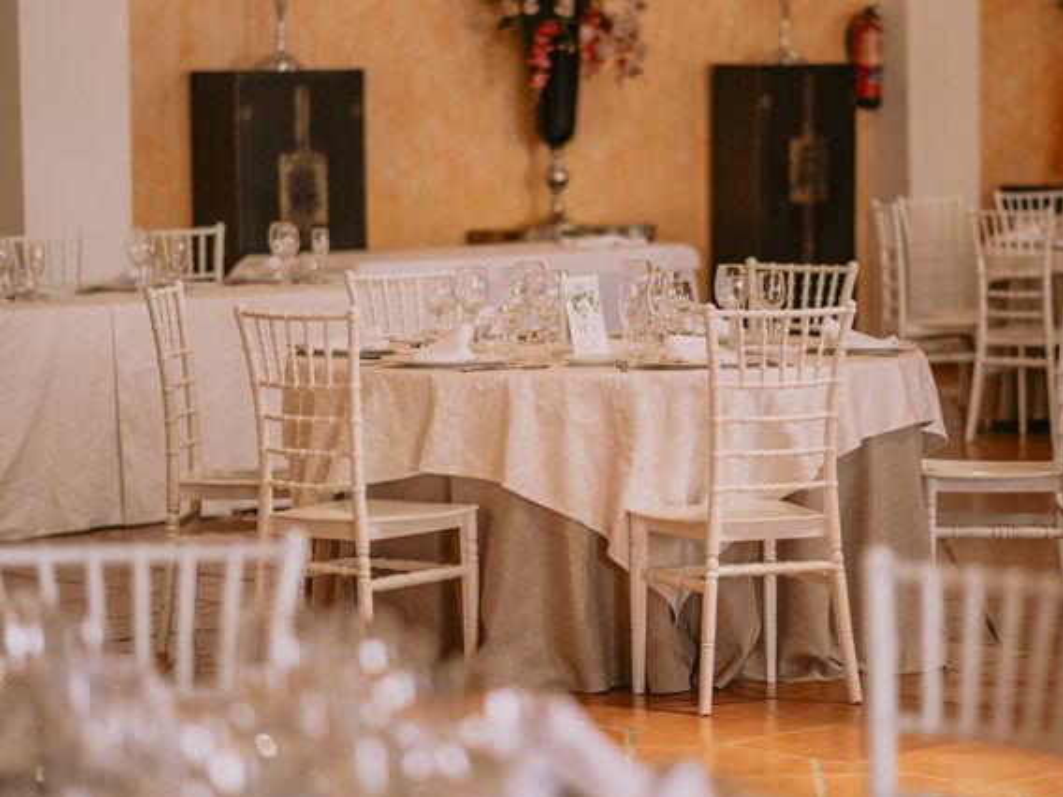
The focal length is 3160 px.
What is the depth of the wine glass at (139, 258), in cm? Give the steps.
Opposite edges: (139, 229), (139, 288)
Actual size ≈ 20.8 cm
Size in pixels = 288 − 229 = 59 px
Distance from the camera = focal length × actual size / size in pixels = 3160 × 20.8 / 59 = 1114.0 cm
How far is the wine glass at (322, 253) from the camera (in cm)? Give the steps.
Opposite edges: (320, 226), (322, 280)
Actual size ≈ 20.5 cm
Size in pixels = √((322 − 320)² + (280 − 226)²) = 54 px
Distance from the camera = focal length × actual size / size in pixels = 3160 × 20.5 / 54 = 1199.6 cm
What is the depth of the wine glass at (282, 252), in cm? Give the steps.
Opposite edges: (284, 221), (284, 283)
Actual size ≈ 23.0 cm
Size in pixels = 283 − 221 = 62 px
Distance from the camera = focal length × actual size / size in pixels = 3160 × 23.0 / 62 = 1172.3 cm
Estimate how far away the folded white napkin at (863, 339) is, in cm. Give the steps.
Opposite edges: (822, 327), (898, 349)
Actual size ≈ 20.1 cm
Size in pixels = √((898 − 822)² + (349 − 327)²) = 79 px
Distance from the camera = focal length × actual size / size in pixels = 3160 × 20.1 / 79 = 804.0 cm
